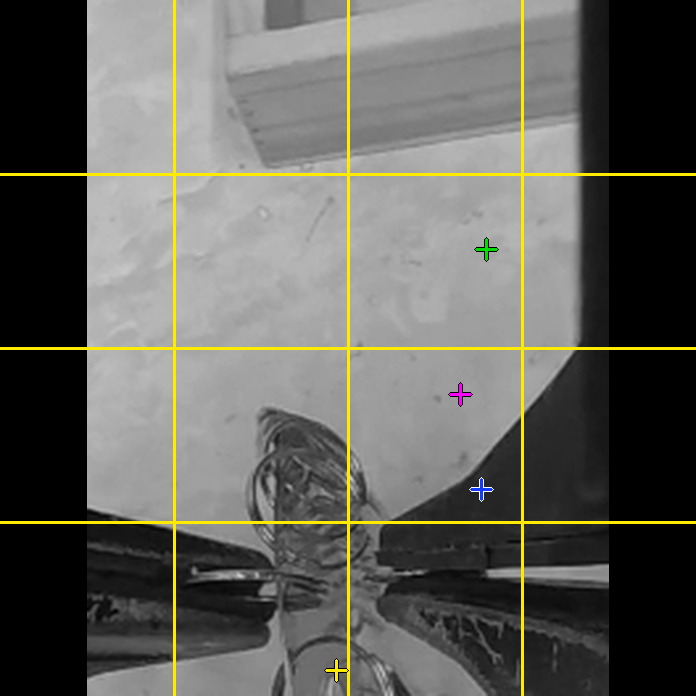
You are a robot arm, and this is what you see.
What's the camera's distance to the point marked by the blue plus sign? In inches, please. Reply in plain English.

Approximately 4.1 in.

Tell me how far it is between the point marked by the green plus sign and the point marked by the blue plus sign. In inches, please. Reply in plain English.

Straight line: 10.6 in.

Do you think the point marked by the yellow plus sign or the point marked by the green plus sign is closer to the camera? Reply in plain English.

The closer one is the point marked by the yellow plus sign.

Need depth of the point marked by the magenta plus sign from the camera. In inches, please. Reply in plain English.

Roughly 13.6 in.

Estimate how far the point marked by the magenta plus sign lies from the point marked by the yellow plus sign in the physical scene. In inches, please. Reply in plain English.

Looks like 7.8 in.

